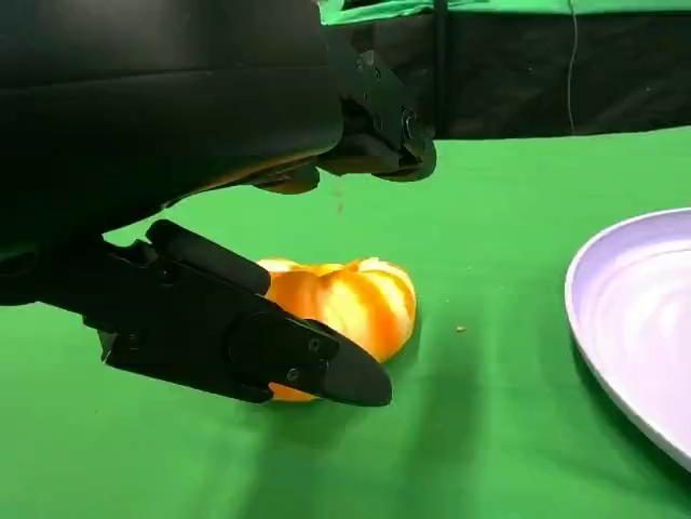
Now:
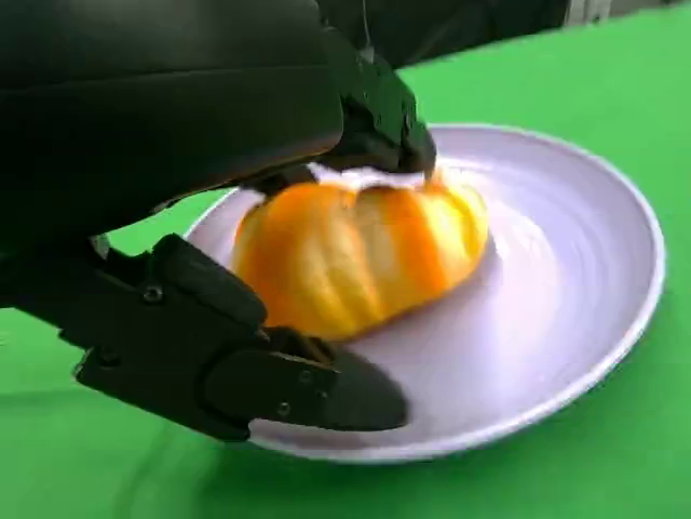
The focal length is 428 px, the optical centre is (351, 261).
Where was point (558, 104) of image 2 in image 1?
out of view
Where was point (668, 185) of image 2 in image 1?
out of view
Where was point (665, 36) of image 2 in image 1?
out of view
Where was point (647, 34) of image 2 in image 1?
out of view
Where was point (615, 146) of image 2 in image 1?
out of view
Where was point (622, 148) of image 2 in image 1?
out of view
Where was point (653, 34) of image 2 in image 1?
out of view
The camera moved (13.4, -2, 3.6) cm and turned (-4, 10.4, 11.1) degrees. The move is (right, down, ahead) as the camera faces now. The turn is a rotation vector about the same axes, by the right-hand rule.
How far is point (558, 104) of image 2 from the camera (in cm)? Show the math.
Match in image 1: out of view, so can't triangulate
Depth by eye ≈ 28.7 cm
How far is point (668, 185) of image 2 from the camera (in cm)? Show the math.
Match in image 1: out of view, so can't triangulate
Depth by eye ≈ 19.9 cm
